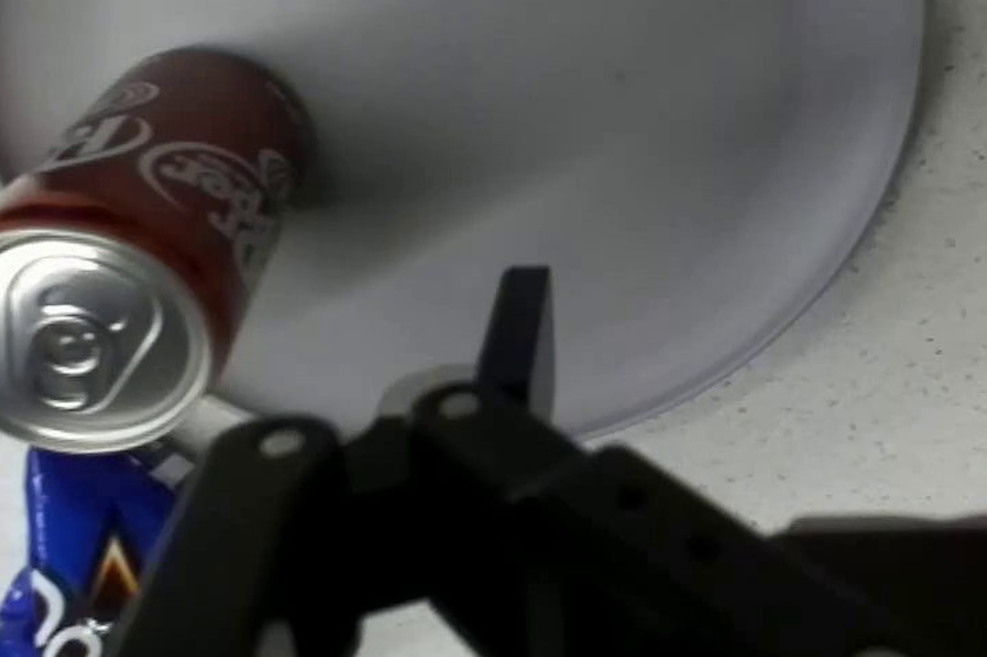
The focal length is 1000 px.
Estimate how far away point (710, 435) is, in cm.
37.4
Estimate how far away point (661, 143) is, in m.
0.314
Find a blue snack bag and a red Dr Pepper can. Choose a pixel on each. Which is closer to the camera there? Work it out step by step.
Blue snack bag: pixel (96, 499), depth ~ 30.2 cm
Red Dr Pepper can: pixel (91, 293), depth ~ 19.6 cm
Compare the depths: 19.6 < 30.2
Closer to the camera: red Dr Pepper can
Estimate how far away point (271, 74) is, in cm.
28.5
